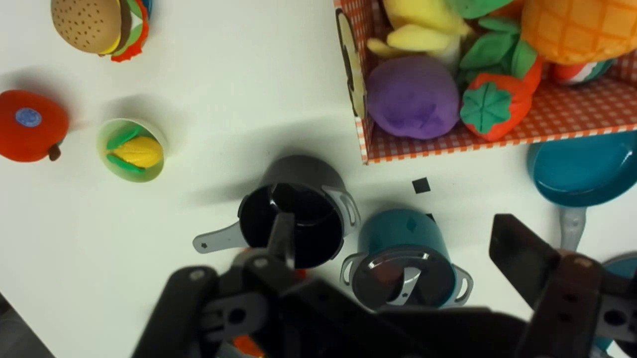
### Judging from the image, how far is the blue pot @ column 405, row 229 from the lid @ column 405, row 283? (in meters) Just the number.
0.060

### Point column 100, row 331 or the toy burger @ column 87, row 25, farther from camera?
point column 100, row 331

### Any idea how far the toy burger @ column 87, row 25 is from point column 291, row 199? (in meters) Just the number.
0.276

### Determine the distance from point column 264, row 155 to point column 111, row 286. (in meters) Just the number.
0.358

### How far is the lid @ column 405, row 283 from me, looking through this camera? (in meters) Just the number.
0.400

